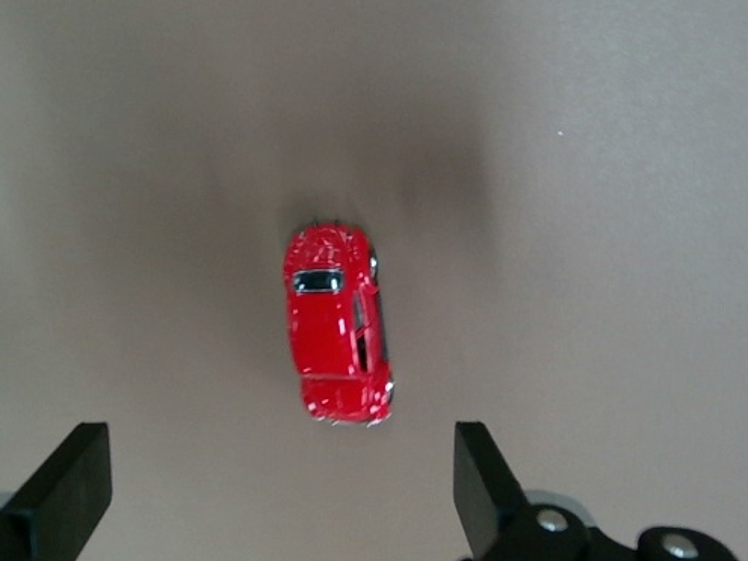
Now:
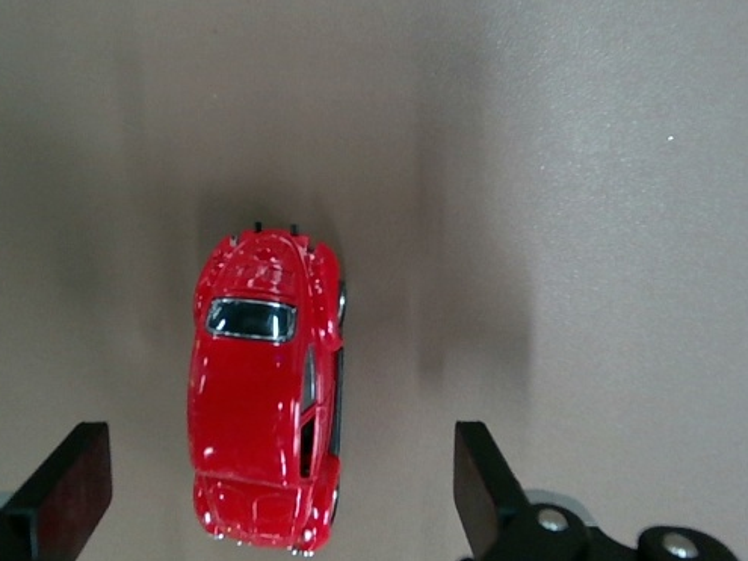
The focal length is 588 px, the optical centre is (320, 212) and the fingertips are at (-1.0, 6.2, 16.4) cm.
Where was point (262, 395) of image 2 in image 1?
[331, 327]
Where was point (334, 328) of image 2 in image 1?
[370, 280]
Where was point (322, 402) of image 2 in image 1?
[369, 326]
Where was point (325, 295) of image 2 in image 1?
[361, 260]
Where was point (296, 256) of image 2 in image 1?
[340, 239]
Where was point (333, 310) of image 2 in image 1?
[367, 269]
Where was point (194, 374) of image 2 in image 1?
[289, 321]
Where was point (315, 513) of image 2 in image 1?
[376, 396]
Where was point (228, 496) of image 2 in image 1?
[322, 390]
